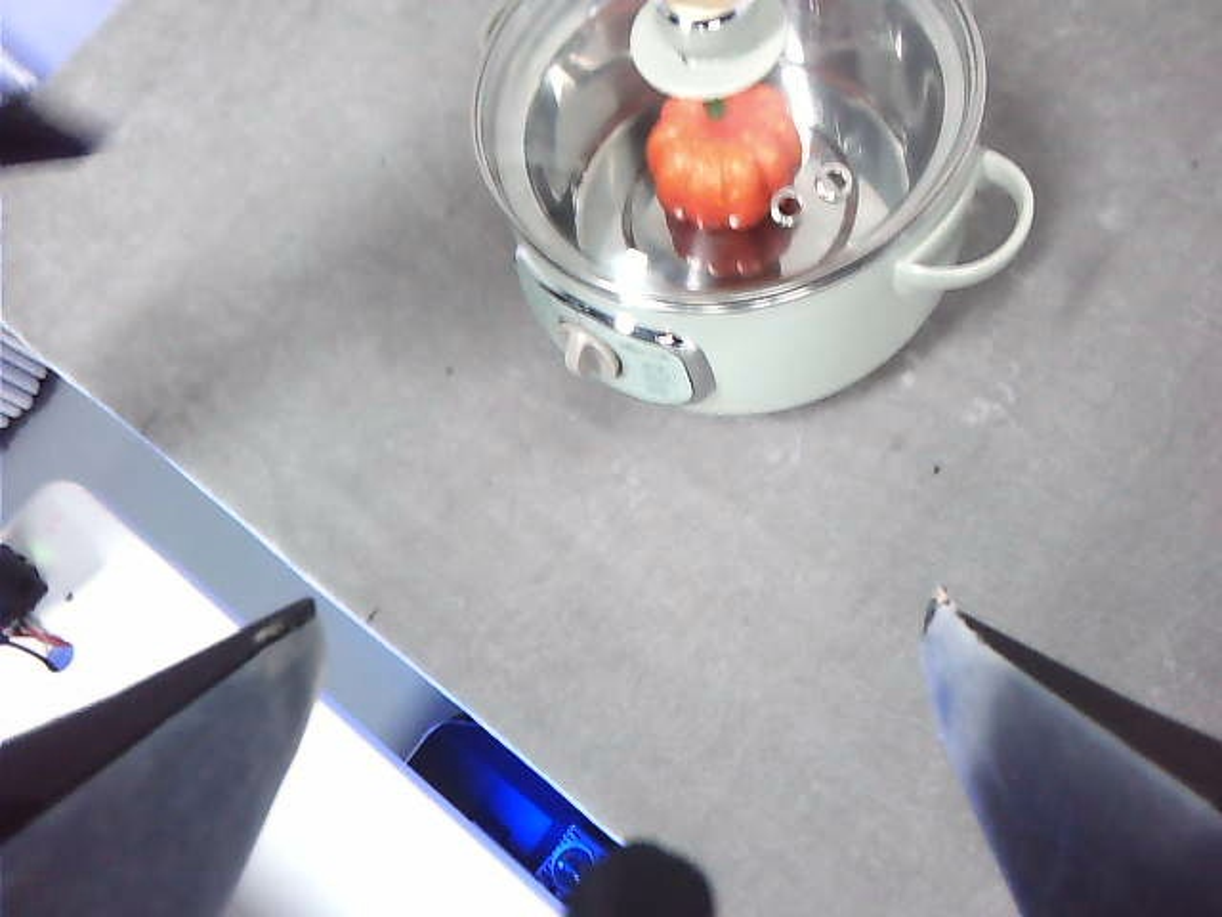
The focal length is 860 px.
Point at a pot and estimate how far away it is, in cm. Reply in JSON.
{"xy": [766, 363], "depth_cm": 42.0}
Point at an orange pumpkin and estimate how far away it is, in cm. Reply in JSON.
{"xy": [722, 157], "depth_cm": 44.3}
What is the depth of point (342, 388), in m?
0.56
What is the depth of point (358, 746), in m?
0.47
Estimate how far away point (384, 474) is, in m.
0.53
